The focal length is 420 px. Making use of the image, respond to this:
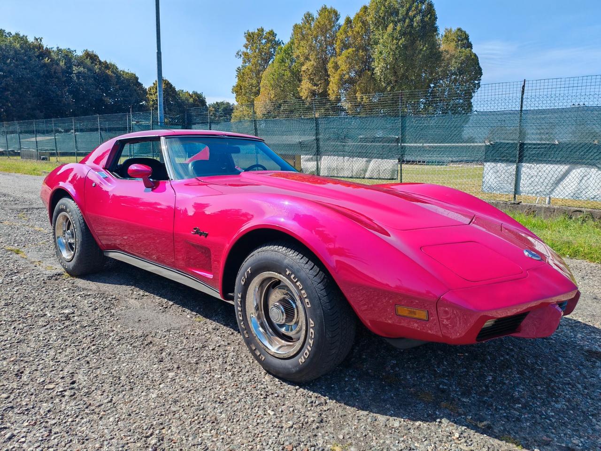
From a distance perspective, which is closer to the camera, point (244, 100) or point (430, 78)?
point (430, 78)

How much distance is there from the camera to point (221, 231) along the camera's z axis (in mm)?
2400

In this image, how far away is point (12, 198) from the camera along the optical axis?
334 inches

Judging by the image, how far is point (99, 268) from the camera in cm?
378

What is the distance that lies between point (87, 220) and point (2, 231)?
2.72 metres

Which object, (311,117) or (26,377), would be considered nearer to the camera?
(26,377)

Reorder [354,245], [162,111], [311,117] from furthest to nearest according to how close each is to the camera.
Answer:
[162,111] → [311,117] → [354,245]

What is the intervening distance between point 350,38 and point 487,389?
3669cm

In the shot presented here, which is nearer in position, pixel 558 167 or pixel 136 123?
pixel 558 167

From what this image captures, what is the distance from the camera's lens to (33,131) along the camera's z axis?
2192 centimetres

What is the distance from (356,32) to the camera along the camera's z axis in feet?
112

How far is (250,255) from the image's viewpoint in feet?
7.35

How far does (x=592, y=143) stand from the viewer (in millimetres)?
6688

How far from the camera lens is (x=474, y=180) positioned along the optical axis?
27.8 ft

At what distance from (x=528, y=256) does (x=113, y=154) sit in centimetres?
325

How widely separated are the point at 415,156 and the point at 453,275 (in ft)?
25.0

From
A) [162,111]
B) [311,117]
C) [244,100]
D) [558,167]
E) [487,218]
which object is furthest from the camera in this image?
[244,100]

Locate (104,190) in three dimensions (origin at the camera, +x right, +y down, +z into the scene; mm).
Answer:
(-1585, -286, 3383)

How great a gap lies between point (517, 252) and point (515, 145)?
243 inches

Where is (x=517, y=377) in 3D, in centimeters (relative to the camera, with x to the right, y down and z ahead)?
(114, 80, 220)

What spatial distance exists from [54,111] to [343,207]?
53.1 metres

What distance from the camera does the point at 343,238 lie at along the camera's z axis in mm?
1928

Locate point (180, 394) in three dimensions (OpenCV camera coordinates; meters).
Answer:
(-0.58, 0.82, 2.03)
